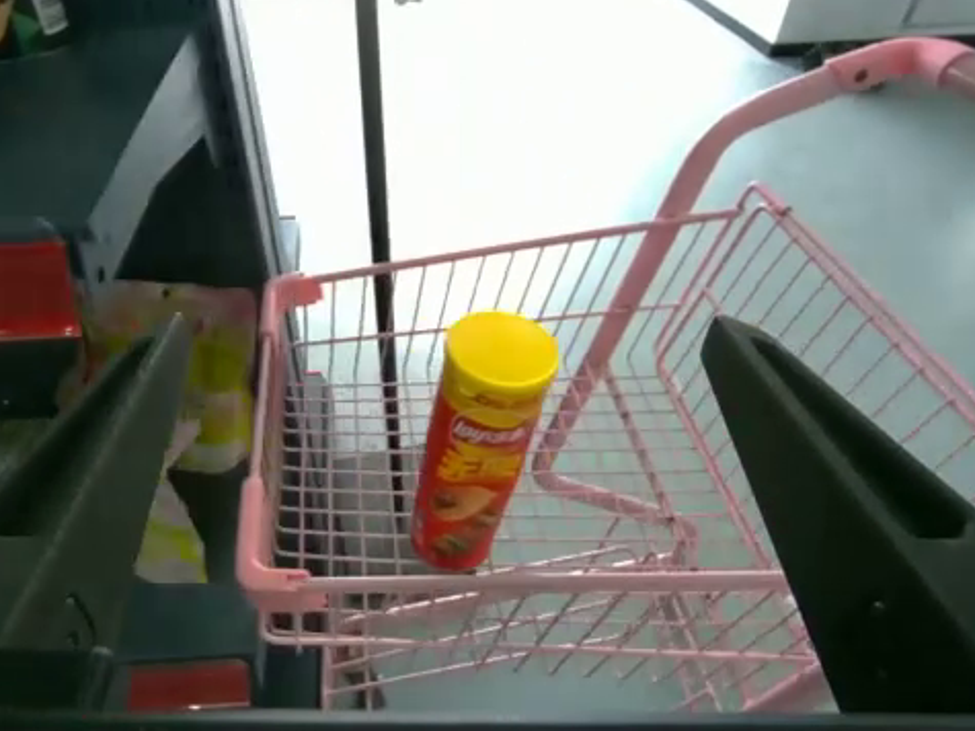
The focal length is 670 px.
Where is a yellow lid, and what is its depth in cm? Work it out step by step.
Location: (501, 348)
Endpoints: (447, 334), (554, 370)
Apparent span = √((554 − 447)² + (370 − 334)²) = 113 px
Real span ≈ 6.7 cm
Distance from the camera = focal length × real span / apparent span = 670 × 6.7 / 113 = 39.7 cm
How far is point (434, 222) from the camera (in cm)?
211.8
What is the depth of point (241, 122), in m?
0.56
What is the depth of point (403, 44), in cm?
284.3
